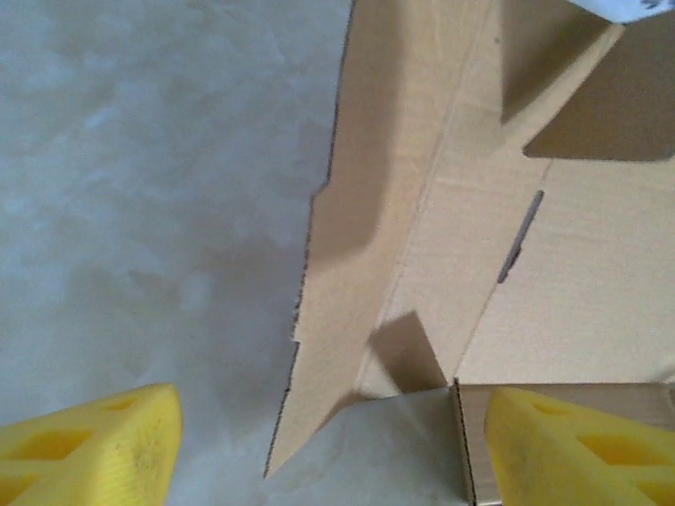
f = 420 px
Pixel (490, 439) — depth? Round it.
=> Looks like 9 cm.
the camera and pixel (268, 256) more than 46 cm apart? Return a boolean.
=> False
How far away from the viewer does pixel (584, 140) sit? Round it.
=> Roughly 12 cm from the viewpoint.
